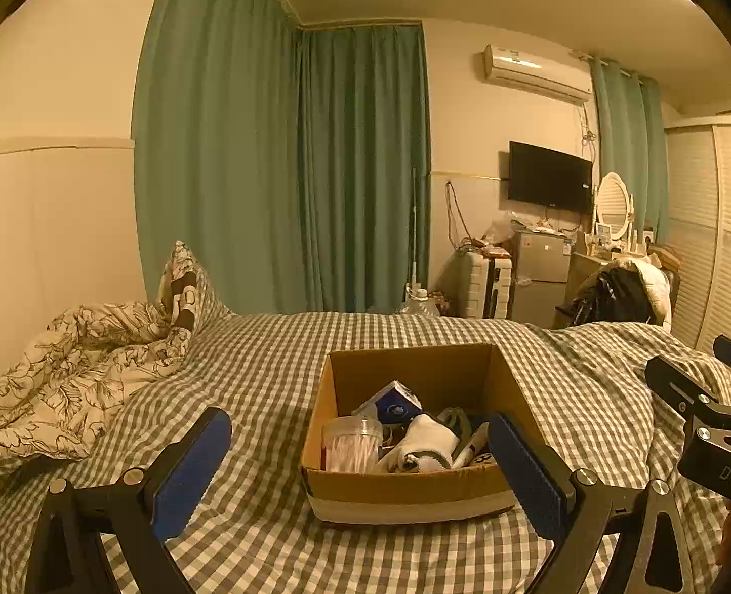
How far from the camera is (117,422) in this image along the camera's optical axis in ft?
1.04

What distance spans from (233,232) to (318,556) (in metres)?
1.28

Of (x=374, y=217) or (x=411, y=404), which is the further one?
(x=374, y=217)

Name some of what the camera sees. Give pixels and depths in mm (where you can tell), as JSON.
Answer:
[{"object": "rolled white cloth", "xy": [429, 444]}, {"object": "suitcase", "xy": [488, 284], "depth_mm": 1773}, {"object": "open cardboard box", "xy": [406, 486], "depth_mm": 214}, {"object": "small fridge", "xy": [540, 273], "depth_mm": 1748}, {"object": "bed stand green curtains", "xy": [280, 177], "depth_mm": 1739}, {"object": "white tube", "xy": [473, 446], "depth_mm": 301}]

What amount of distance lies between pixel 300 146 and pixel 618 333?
216.0cm

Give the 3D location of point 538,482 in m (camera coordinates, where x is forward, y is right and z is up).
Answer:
(0.067, 0.050, -0.051)

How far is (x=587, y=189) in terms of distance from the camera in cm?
181.9

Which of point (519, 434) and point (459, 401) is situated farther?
point (459, 401)

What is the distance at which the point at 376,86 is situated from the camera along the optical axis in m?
1.91

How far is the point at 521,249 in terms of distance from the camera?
173.0 centimetres

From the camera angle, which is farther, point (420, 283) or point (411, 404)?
point (420, 283)

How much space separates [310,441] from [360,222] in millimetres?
2074

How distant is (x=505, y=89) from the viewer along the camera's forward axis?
1.77 meters

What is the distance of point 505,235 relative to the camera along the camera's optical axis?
193.8 cm

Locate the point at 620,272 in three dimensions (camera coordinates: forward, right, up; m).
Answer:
(1.046, 1.140, 0.138)

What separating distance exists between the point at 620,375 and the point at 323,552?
578 millimetres

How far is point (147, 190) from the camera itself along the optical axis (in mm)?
701

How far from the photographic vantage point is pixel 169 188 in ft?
2.67
